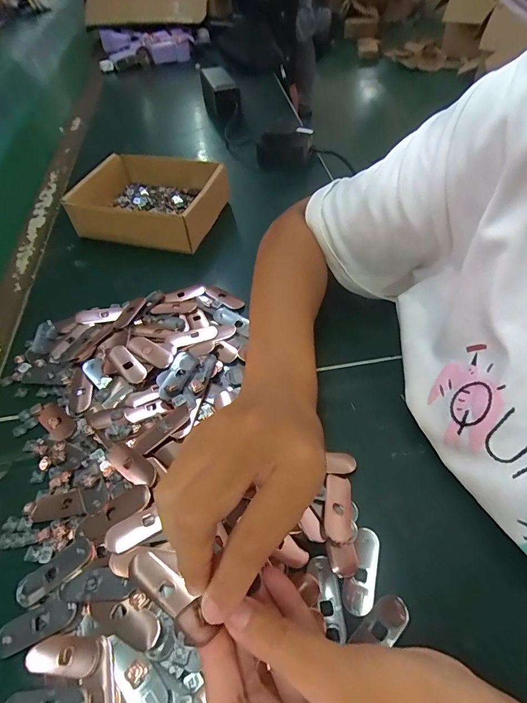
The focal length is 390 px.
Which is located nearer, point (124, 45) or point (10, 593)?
point (10, 593)

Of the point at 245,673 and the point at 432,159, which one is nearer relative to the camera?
the point at 245,673

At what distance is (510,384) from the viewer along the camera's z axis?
236mm

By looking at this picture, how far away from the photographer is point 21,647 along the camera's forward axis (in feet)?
0.77

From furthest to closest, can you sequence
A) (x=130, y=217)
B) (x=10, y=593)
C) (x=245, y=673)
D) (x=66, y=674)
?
(x=130, y=217)
(x=10, y=593)
(x=66, y=674)
(x=245, y=673)

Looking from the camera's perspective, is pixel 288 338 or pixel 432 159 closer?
pixel 432 159

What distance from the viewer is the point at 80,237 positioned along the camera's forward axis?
1.661 ft

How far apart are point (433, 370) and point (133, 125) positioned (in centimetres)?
108.3

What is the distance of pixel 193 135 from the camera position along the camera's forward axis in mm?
1225

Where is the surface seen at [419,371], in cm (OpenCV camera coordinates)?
(12.5, 1.6, 31.4)

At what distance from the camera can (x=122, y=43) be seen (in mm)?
1077

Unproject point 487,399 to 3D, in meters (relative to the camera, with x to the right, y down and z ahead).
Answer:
(0.142, 0.030, 0.248)

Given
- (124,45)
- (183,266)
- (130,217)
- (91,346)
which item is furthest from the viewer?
(124,45)

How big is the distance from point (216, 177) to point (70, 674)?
49.0cm

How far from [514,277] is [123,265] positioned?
0.44 m

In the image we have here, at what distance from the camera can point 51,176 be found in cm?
61.7

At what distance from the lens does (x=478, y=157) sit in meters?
0.22

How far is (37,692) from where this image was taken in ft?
0.72

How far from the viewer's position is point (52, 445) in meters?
0.32

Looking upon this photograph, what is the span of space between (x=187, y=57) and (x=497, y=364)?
3.949 ft

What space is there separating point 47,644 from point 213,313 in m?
0.28

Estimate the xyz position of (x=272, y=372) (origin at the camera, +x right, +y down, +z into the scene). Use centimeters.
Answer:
(0.6, 1.4, 25.3)

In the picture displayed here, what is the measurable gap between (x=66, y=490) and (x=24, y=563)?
5.0cm
